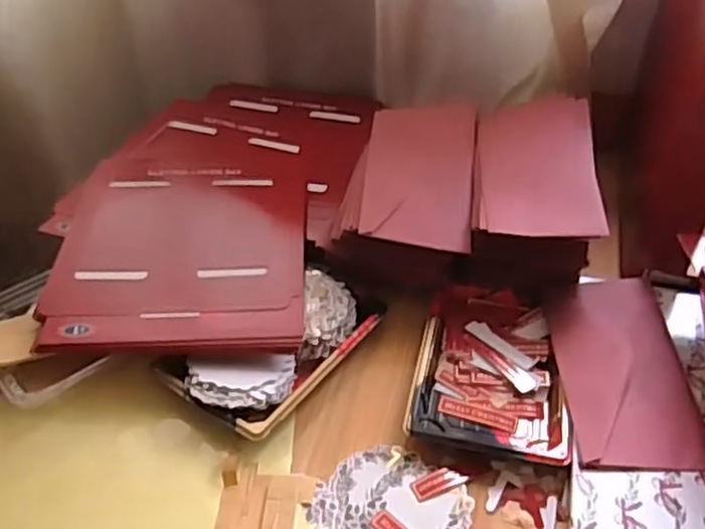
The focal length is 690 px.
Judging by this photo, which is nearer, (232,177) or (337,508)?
(337,508)

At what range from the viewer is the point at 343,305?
56.1 cm

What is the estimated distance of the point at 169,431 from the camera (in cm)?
51.0

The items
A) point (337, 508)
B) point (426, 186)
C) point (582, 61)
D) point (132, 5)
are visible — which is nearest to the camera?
point (337, 508)

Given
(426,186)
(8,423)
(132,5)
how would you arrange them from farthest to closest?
1. (132,5)
2. (426,186)
3. (8,423)

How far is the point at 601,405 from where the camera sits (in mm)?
481

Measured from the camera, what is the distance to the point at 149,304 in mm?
548

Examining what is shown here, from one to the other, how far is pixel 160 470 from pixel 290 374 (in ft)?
0.370

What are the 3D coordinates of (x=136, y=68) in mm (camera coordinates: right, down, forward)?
(-274, -248, 877)

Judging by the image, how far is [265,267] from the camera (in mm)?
580

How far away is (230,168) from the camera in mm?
701

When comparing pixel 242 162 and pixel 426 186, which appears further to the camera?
pixel 242 162

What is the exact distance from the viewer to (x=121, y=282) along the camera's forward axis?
0.562 metres

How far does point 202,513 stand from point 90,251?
0.819 feet

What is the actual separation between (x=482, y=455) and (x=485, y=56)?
16.72 inches

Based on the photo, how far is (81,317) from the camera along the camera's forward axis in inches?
20.89

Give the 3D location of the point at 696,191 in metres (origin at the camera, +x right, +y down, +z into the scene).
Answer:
(0.270, -0.057, 0.542)

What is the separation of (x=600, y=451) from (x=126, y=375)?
1.172 feet

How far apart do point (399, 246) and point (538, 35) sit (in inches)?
11.25

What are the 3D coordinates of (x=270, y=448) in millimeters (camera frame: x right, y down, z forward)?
(-59, 131, 494)

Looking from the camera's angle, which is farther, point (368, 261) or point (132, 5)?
point (132, 5)

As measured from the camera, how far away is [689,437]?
1.531ft

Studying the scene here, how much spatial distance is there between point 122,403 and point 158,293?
90 millimetres
